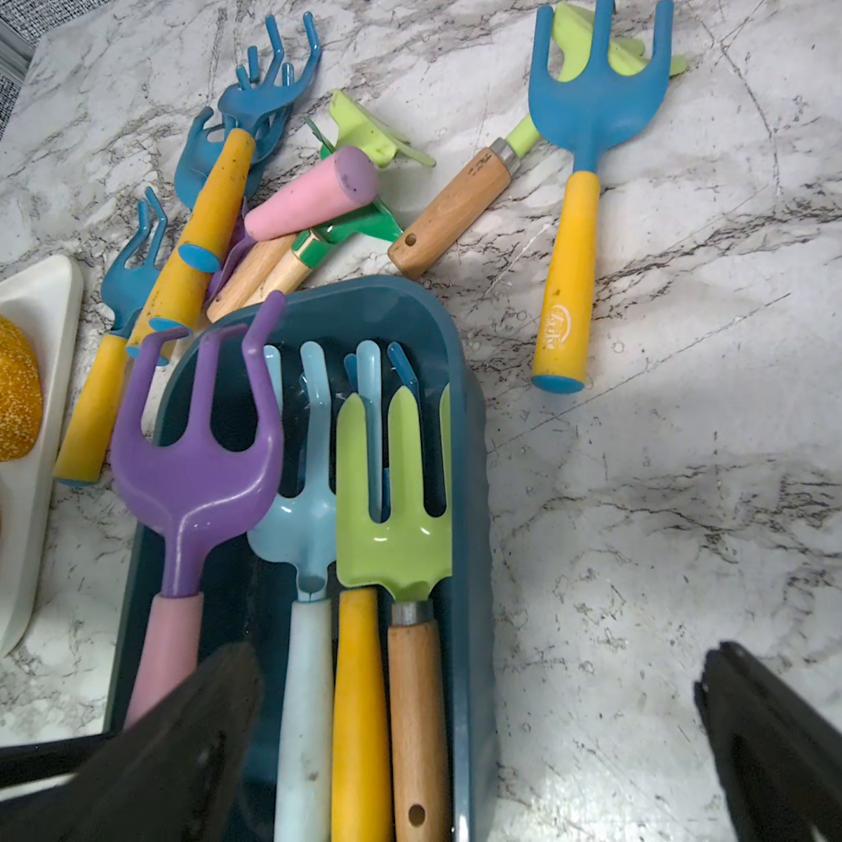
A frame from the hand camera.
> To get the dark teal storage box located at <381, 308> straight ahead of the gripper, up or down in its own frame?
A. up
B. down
A
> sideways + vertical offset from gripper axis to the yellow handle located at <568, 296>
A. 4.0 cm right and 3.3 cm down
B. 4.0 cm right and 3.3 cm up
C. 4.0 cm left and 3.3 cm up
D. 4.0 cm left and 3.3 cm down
B
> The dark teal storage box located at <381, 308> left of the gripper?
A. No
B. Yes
B
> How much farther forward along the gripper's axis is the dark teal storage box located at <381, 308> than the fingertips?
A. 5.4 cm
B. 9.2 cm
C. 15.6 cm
C
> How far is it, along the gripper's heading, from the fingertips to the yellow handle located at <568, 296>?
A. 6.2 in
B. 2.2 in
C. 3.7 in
A
